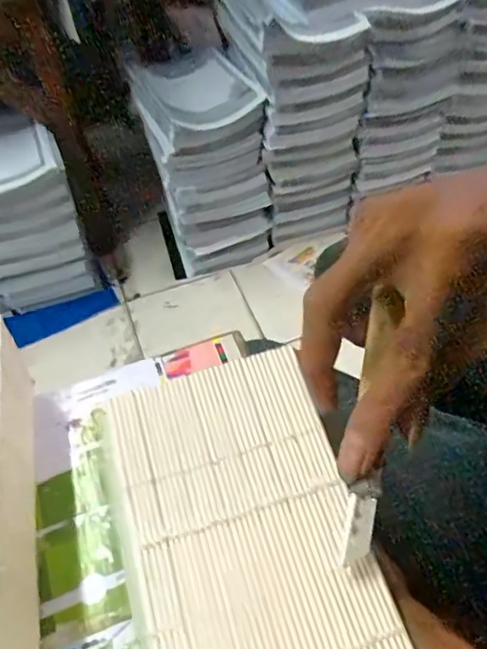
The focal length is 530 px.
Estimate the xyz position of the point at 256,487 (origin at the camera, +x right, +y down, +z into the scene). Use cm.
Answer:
(0.5, 6.3, 20.9)

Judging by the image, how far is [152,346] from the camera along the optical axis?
4.693ft

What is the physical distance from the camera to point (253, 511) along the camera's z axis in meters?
0.20

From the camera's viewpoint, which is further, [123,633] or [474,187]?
[474,187]

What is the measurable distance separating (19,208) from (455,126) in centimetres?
110.2

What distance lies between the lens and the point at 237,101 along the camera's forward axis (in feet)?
3.77

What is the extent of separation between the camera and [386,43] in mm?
1080

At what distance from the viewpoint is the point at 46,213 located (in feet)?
4.16

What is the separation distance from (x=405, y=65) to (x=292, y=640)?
48.46 inches

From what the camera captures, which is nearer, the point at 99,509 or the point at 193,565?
the point at 193,565

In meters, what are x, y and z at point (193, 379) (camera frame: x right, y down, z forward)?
(-0.023, 0.025, 0.243)

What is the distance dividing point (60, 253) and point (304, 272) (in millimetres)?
672

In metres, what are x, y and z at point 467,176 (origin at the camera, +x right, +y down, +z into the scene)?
(0.647, -0.426, 1.492)

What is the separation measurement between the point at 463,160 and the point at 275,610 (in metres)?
1.50

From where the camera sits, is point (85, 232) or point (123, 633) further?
point (85, 232)

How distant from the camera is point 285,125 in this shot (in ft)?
3.83

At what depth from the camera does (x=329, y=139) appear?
1.25 metres

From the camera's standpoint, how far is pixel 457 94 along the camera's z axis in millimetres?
1259

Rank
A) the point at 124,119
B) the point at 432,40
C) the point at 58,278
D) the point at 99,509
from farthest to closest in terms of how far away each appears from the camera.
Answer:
the point at 58,278 → the point at 124,119 → the point at 432,40 → the point at 99,509

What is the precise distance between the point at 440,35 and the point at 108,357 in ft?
3.57

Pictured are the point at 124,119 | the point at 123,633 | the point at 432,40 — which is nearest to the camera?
the point at 123,633

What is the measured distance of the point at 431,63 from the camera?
3.857ft

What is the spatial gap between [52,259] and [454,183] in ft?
3.71
